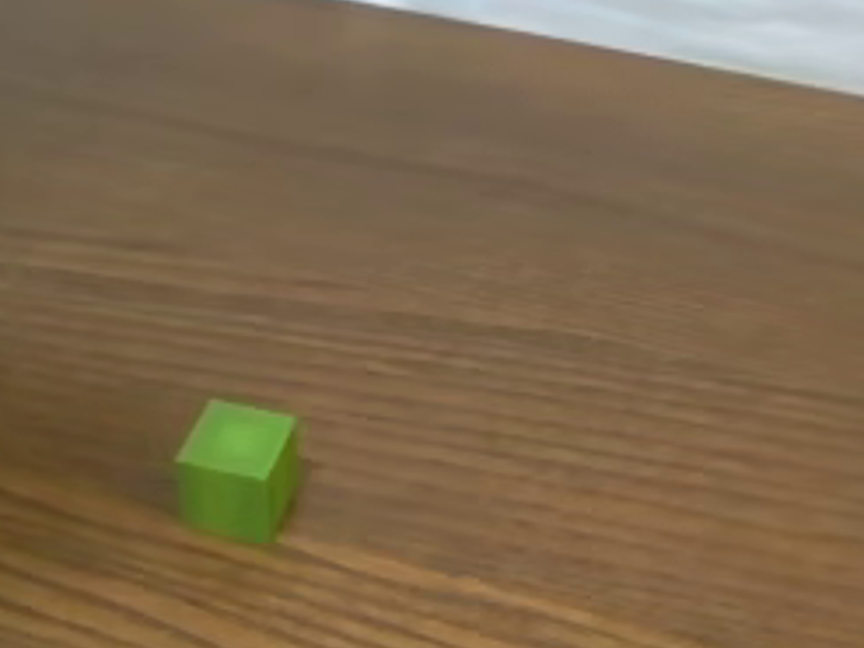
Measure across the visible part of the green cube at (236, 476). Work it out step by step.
Actual size ≈ 3.7 cm
Endpoints: (224, 534), (252, 408)
Size in pixels = √((252 - 224)² + (534 - 408)²) = 129 px
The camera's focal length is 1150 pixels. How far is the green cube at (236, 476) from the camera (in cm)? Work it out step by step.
Distance = focal length × actual size / size in pixels = 1150 × 3.7 / 129 = 33.0 cm
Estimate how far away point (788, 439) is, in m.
0.386
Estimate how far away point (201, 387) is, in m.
0.377
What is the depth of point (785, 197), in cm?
51.8
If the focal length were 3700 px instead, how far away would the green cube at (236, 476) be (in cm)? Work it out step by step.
Distance = focal length × actual size / size in pixels = 3700 × 3.7 / 129 = 106.1 cm
